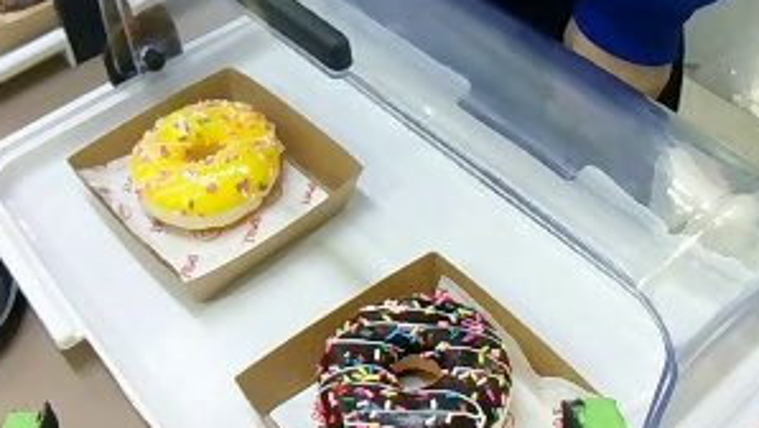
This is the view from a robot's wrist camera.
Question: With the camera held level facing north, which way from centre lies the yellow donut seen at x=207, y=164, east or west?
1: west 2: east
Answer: 1

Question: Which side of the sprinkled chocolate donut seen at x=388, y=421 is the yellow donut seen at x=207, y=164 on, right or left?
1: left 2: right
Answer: 1

